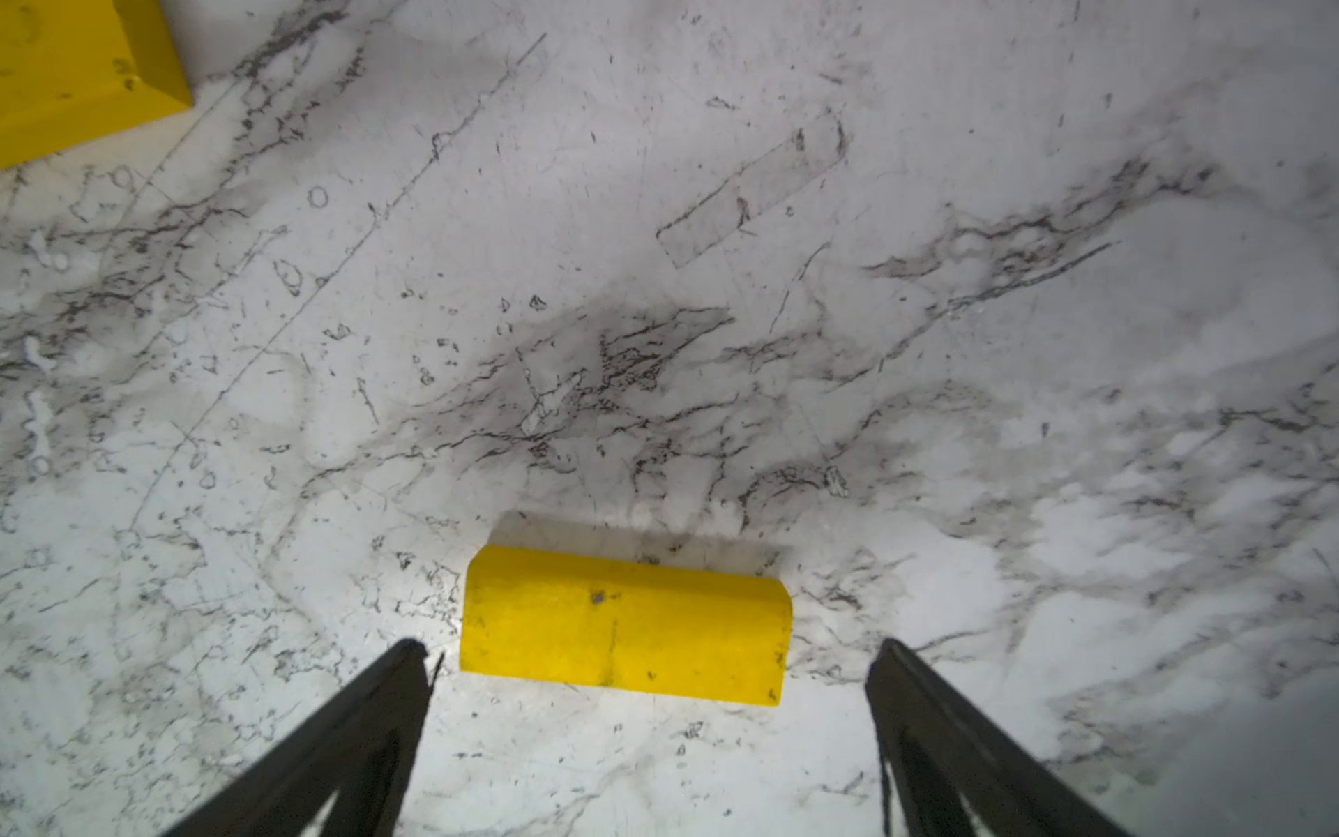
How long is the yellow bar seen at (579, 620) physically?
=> 9.0 cm
